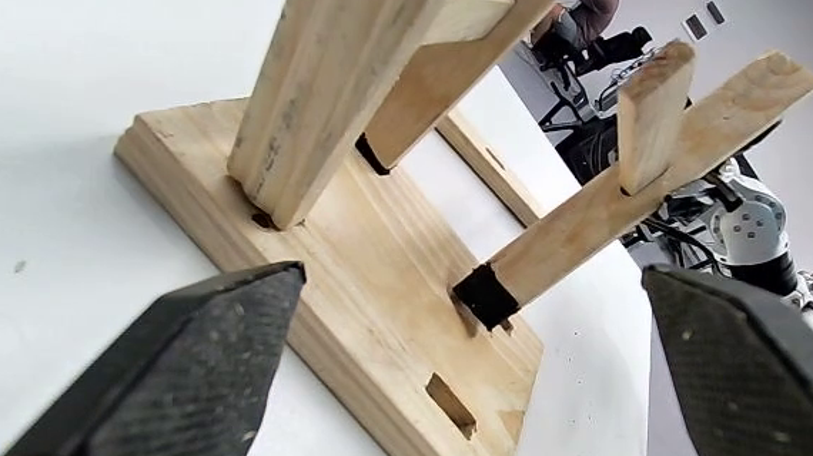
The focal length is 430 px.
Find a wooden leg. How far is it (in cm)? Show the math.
Location: (758, 94)
Edges: (469, 309), (800, 66)
Apparent span = sqrt((800 - 469)^2 + (309 - 66)^2) = 411 px
True span: about 24.3 cm
Distance from the camera = focal length * true span / apparent span = 430 * 24.3 / 411 = 25.4 cm
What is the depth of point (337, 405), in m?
0.19
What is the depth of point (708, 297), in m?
0.07
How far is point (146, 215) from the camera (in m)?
0.18
